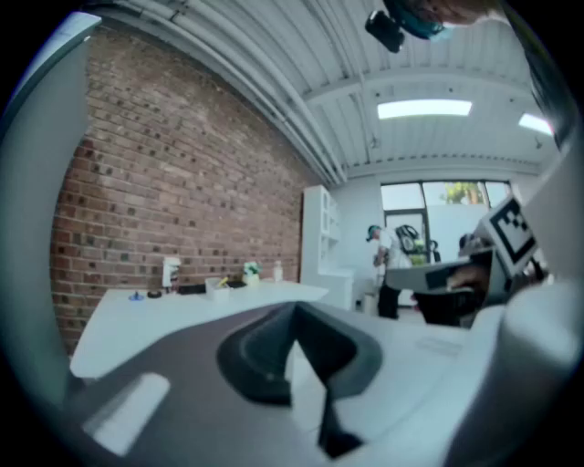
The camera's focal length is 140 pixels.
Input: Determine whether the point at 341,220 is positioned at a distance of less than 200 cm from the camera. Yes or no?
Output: No
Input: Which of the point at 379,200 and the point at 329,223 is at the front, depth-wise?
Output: point at 329,223
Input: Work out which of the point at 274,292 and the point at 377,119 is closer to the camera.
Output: point at 274,292
